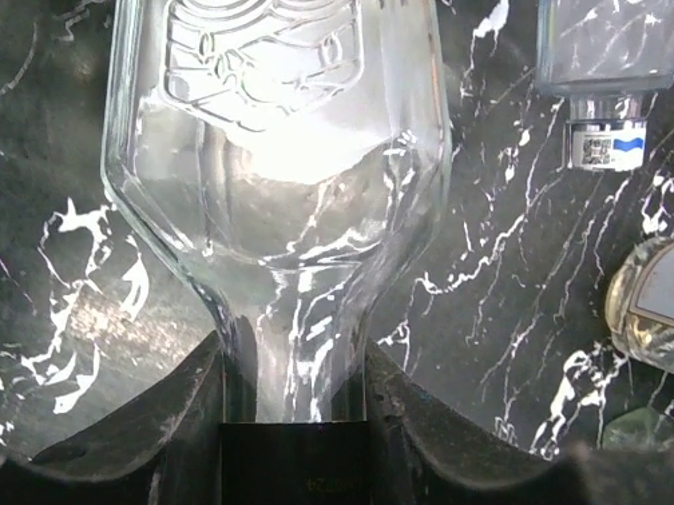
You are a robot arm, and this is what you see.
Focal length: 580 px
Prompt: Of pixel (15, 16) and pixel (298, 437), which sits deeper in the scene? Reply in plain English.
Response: I think pixel (15, 16).

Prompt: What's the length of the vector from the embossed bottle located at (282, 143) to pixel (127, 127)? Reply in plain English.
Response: It's about 2.8 centimetres.

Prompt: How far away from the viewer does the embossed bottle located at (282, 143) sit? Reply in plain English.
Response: Roughly 10.2 centimetres.

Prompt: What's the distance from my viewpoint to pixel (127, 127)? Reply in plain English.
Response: 10.2 centimetres from the camera.

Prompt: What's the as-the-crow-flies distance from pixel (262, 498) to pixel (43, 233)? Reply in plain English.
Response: They're about 18.1 centimetres apart.

